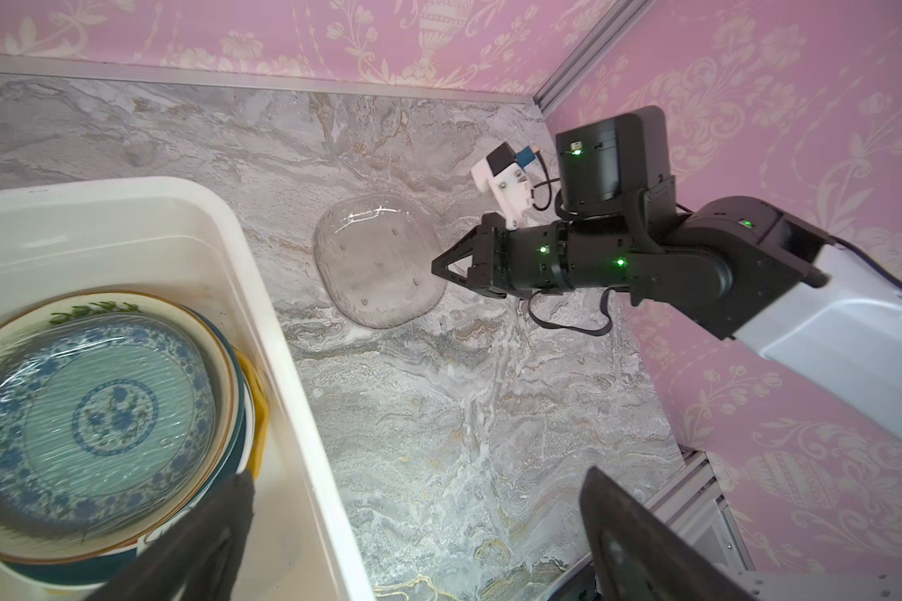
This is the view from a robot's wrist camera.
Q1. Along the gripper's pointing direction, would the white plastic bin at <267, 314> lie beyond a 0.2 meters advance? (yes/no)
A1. No.

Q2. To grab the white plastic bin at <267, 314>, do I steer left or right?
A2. Left.

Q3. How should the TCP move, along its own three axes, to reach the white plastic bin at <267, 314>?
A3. 0.095 meters left, 0.022 meters down and 0.134 meters forward.

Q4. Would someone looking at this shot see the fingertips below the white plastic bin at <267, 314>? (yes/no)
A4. Yes.

